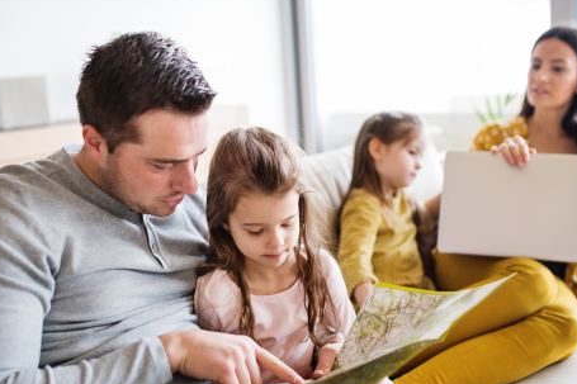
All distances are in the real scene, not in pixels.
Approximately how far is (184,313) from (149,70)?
0.46 m

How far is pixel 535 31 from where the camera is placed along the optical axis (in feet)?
10.3

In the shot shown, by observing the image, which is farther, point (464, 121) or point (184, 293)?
point (464, 121)

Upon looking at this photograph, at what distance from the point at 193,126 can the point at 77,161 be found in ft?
0.84

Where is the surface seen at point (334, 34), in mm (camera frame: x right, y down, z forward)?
(301, -1039, 4225)

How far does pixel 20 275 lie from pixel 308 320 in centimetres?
57

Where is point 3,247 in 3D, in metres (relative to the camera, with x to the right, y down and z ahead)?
(-0.44, 0.09, 0.97)

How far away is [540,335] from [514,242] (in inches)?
12.3

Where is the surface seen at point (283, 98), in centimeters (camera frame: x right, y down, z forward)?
(-4, -64, 437)

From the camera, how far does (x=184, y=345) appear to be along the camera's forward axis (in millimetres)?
1029

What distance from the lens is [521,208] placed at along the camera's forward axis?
1763 millimetres

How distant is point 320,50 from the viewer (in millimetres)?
4292

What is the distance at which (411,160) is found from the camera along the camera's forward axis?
1.95 metres

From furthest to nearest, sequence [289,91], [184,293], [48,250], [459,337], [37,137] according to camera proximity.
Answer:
[289,91] > [37,137] > [459,337] > [184,293] > [48,250]

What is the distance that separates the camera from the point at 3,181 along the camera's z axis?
3.53 feet

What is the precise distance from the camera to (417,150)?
1965mm

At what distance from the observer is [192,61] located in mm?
1184

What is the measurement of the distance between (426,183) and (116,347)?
1.53m

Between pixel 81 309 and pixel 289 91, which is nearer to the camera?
pixel 81 309

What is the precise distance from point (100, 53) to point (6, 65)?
2.21 meters

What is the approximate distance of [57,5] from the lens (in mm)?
3234

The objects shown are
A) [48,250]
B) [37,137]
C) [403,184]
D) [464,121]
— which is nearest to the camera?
[48,250]

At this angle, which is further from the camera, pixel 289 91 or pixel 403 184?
pixel 289 91
